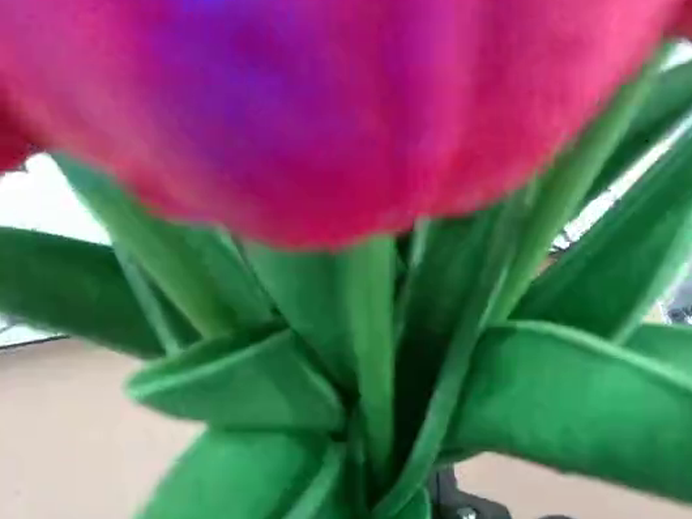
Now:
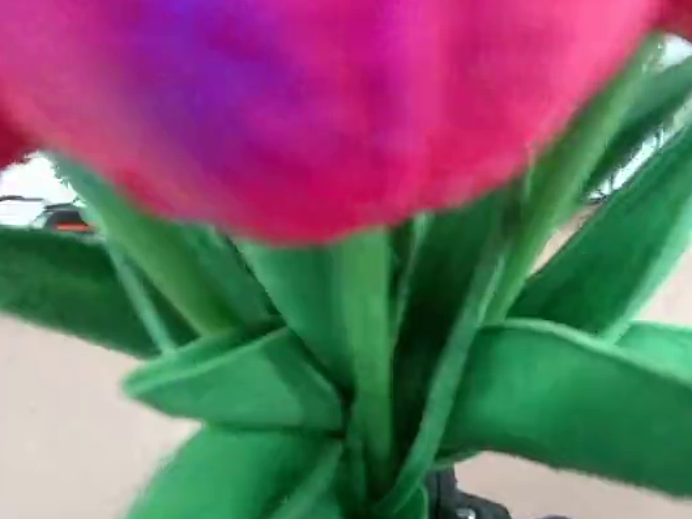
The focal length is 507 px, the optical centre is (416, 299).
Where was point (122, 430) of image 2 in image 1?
[77, 508]
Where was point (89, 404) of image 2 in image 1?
[45, 482]
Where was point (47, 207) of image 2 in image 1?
hidden
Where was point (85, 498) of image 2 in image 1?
out of view
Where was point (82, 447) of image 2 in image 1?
out of view
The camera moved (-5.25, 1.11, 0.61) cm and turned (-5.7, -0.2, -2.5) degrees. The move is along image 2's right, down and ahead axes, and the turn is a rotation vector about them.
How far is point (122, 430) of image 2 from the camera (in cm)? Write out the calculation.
Match in image 1: (77, 508)
Lens distortion: small
With the camera's turn undone = (77, 508) rotated by (5.7, 0.2, 2.5) degrees = (83, 437)
Disparity in x = 83 - 122 = -39 px
Pixels from centre = 83 - 416 = -333 px
Depth = (focal length · move right - pixels from centre · move ahead) / disparity = (507 · (-5.25) - (-333) · 0.61) / (-39) = (-2661.75 - (-203.13)) / (-39) = -2458.62 / (-39) = 63.0 cm
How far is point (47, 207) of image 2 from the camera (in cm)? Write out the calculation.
Match in image 1: hidden, so can't triangulate
Depth by eye ≈ 71.5 cm
